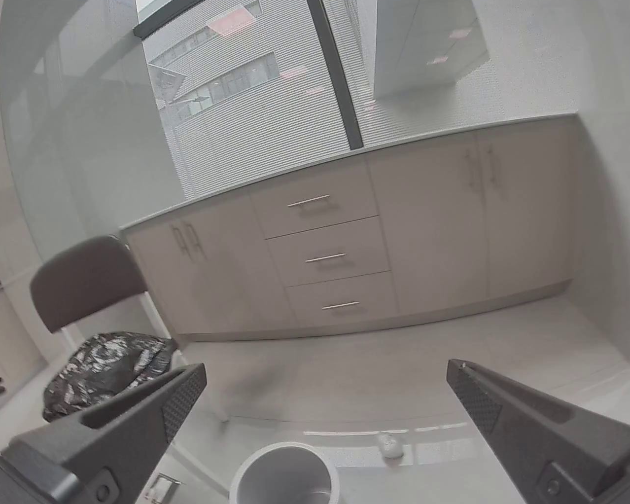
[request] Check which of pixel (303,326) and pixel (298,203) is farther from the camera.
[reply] pixel (303,326)
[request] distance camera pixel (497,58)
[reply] approx. 35.1 inches
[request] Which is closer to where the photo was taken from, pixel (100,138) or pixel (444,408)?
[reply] pixel (444,408)
